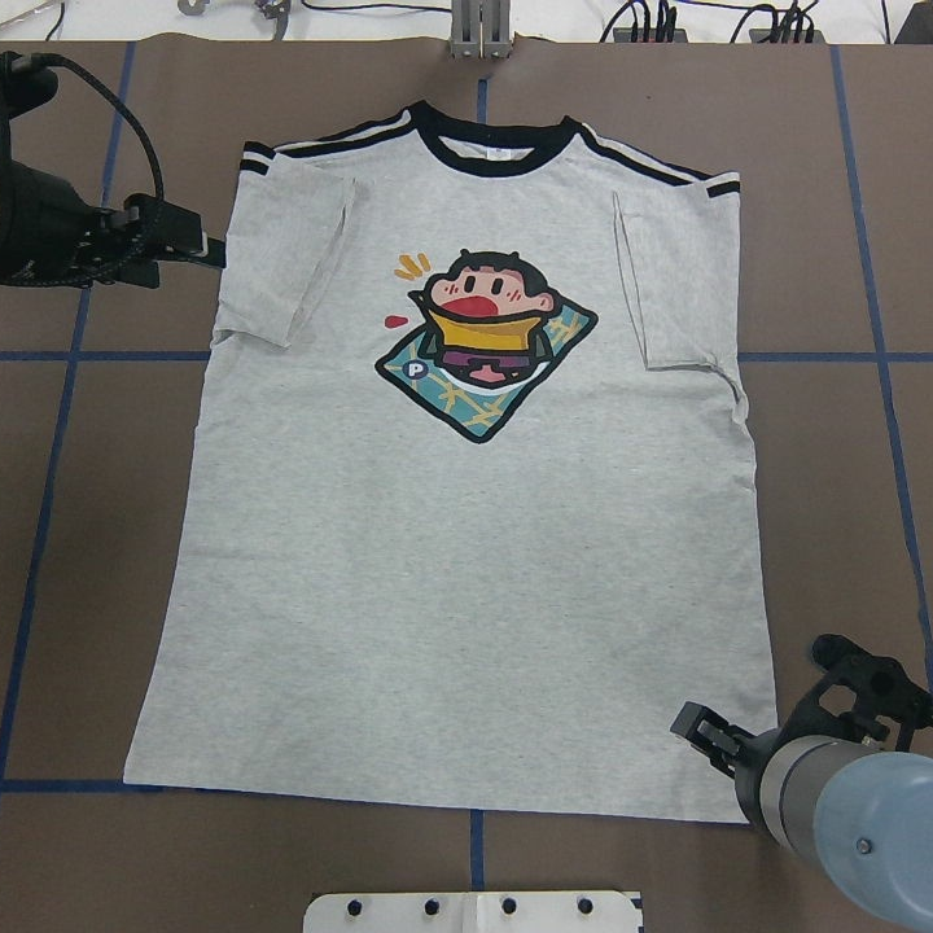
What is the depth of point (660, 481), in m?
0.85
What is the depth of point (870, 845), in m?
0.42
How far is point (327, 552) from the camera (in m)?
0.83
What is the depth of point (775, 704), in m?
0.78
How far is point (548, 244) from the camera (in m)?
0.94
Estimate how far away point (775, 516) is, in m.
0.84
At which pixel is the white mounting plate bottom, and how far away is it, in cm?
(331, 911), 71.1 cm
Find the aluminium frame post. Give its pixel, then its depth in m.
(481, 29), 0.992 m
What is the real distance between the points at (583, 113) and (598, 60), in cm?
7.6
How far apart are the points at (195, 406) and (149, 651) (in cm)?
23.7
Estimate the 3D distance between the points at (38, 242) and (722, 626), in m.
0.61
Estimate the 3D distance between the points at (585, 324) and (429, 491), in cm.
23.4
